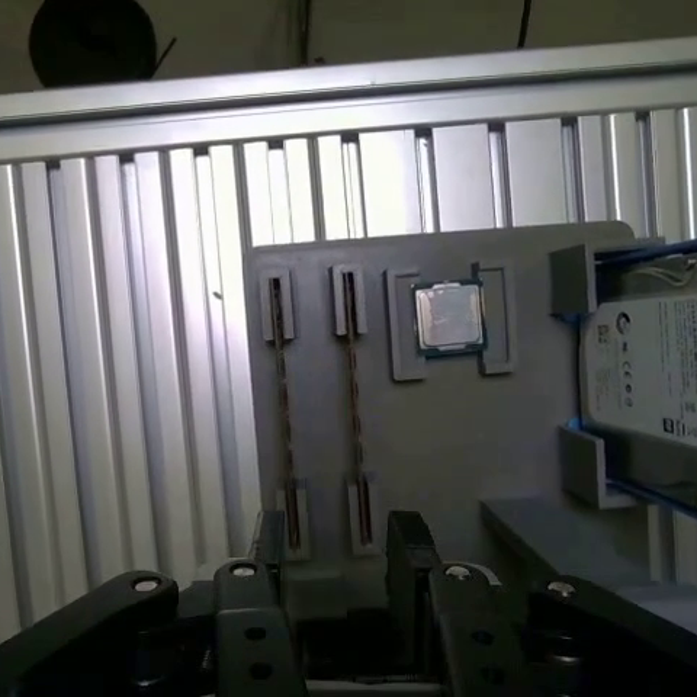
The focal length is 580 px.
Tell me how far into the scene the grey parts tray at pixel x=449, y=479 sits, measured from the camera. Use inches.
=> Roughly 12.0 in.
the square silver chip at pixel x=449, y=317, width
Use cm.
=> About 3.3 cm.
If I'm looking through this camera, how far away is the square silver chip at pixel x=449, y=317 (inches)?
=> That's 11.4 in.
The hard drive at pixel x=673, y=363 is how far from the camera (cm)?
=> Estimated at 22.8 cm.
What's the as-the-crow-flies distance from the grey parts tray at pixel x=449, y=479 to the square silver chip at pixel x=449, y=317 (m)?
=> It's about 0.087 m.
